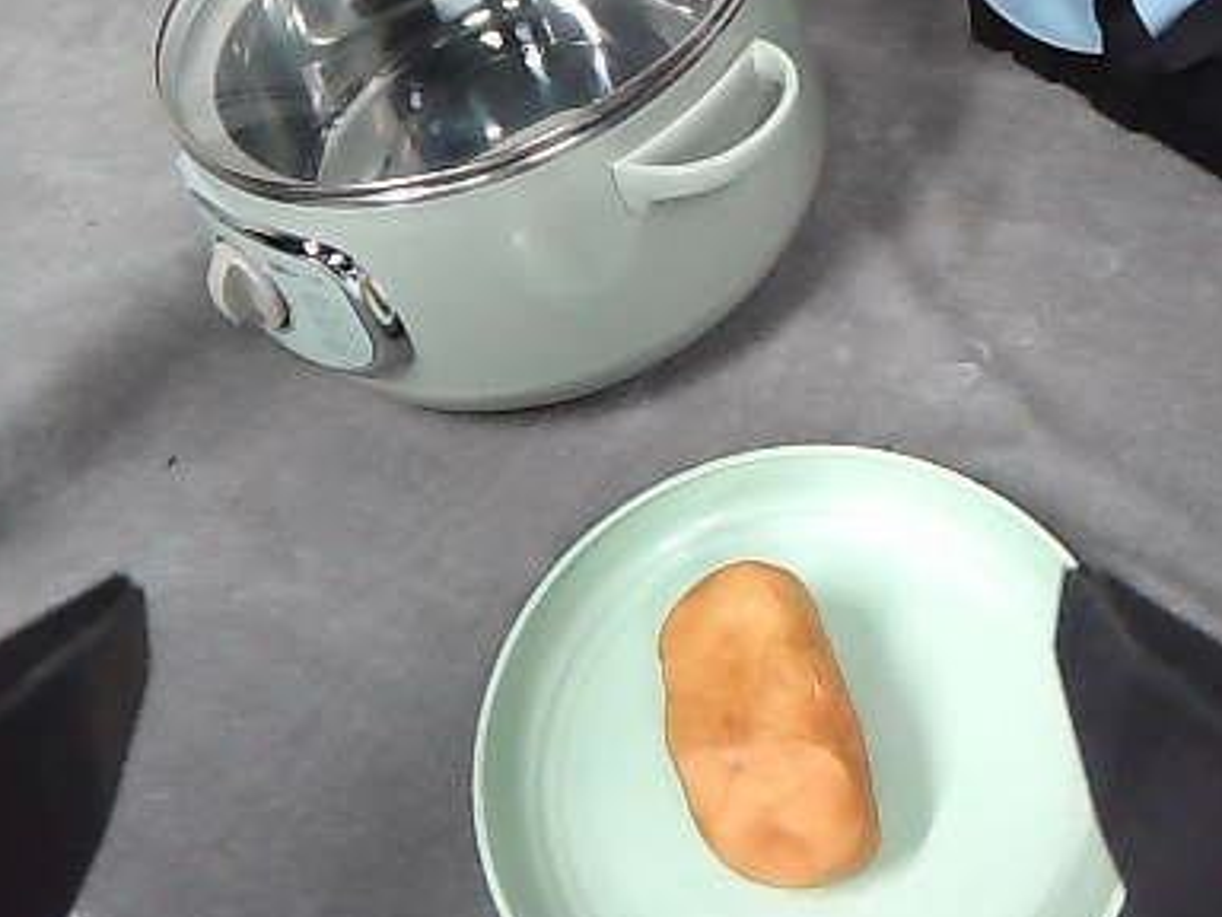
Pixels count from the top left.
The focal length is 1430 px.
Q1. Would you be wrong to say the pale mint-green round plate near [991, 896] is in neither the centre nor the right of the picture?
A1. yes

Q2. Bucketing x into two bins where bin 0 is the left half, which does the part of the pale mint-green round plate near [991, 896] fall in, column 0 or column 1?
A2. column 1

